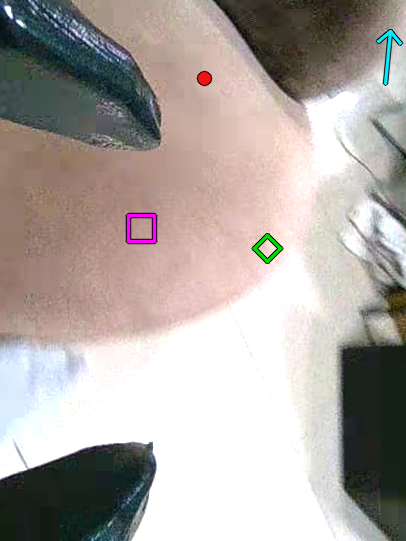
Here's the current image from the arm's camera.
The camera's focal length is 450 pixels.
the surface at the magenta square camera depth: 0.460 m
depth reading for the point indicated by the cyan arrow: 0.666 m
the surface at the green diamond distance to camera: 0.619 m
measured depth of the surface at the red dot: 0.570 m
